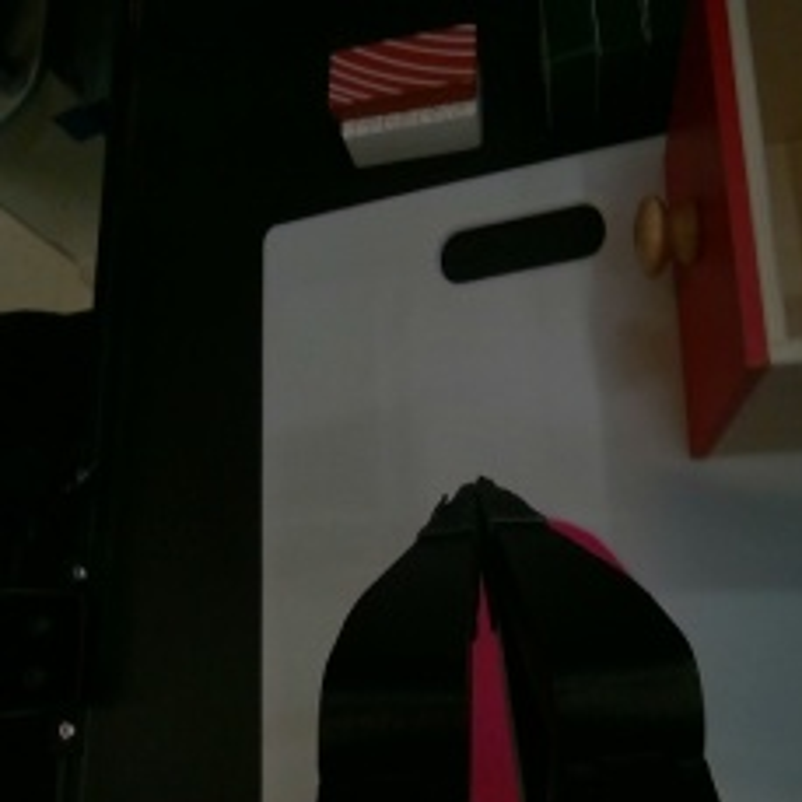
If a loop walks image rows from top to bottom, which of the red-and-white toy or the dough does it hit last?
the dough
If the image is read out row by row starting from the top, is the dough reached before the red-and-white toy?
no
